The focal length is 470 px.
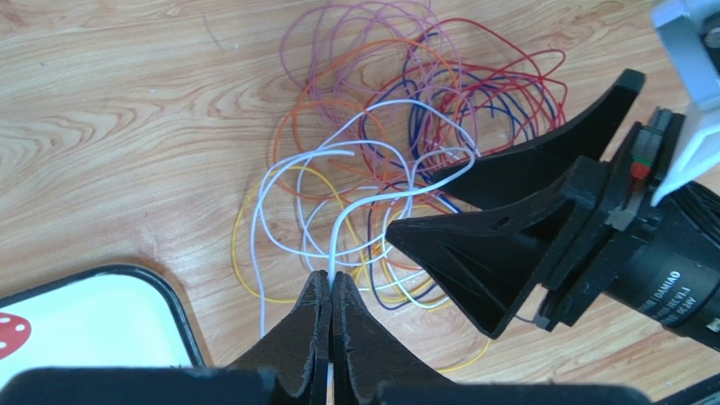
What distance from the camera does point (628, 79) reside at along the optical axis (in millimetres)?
216

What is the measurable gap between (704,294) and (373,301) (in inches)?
9.02

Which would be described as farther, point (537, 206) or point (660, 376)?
point (660, 376)

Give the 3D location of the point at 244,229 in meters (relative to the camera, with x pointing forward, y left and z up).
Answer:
(0.340, 0.086, -0.020)

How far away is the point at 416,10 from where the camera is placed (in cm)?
36.8

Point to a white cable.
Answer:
(335, 238)

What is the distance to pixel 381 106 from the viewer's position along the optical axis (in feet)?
1.20

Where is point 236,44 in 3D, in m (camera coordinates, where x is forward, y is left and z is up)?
(0.331, 0.088, 0.112)

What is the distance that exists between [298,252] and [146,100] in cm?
15.3

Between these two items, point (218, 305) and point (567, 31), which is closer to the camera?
point (218, 305)

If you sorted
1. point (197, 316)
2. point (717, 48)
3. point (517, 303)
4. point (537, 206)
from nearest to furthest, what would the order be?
point (717, 48) < point (537, 206) < point (517, 303) < point (197, 316)

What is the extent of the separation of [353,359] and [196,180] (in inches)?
10.97

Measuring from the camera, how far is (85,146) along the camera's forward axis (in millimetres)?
306

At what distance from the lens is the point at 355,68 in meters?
0.36

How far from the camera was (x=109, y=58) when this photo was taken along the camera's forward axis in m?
0.31

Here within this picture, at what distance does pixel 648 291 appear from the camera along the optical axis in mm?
193

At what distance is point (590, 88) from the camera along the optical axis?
0.42 meters

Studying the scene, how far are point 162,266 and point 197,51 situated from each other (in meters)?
0.15
